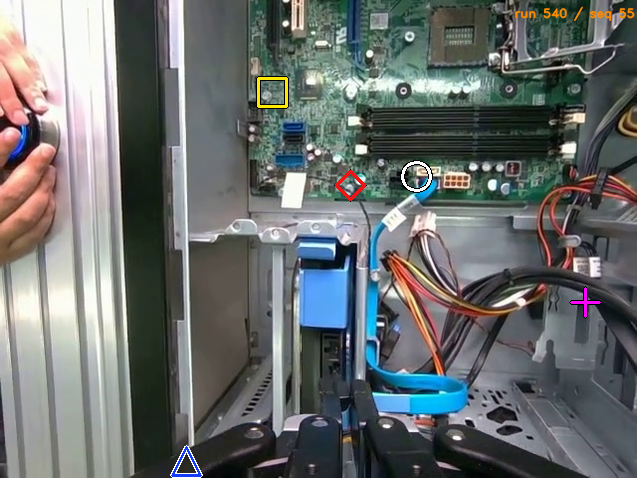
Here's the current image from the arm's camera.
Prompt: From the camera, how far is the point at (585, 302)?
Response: around 9.8 inches

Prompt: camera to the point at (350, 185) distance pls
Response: around 12.0 inches

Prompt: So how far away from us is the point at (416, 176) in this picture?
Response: around 11.6 inches

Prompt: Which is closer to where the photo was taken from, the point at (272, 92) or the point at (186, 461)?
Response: the point at (186, 461)

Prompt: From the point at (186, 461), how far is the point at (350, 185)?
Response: around 9.5 inches

